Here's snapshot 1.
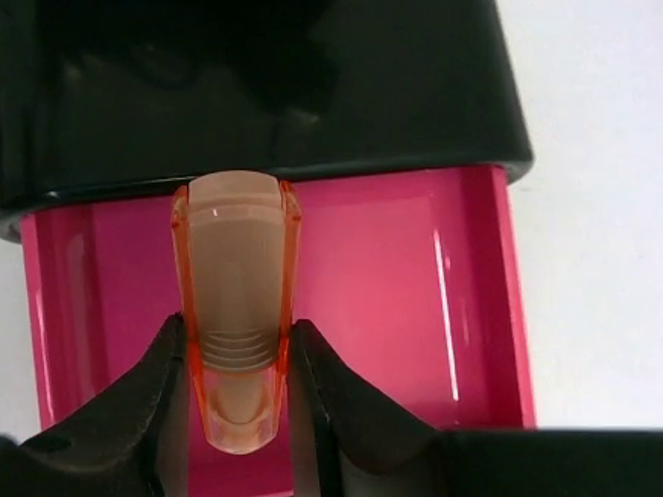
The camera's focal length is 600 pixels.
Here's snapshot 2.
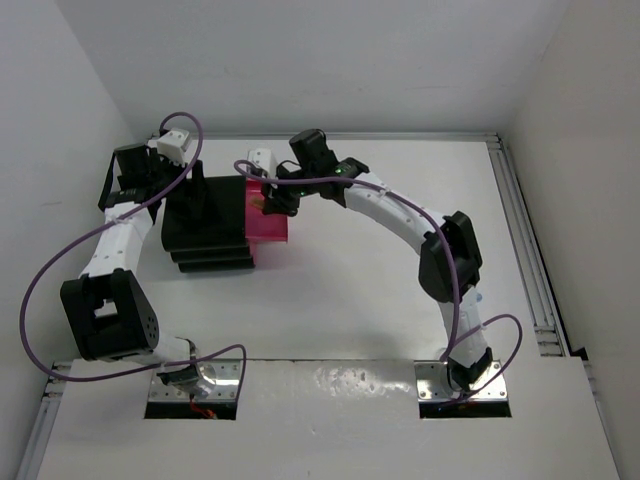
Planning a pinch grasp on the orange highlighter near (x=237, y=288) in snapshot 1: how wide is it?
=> 2.4 cm
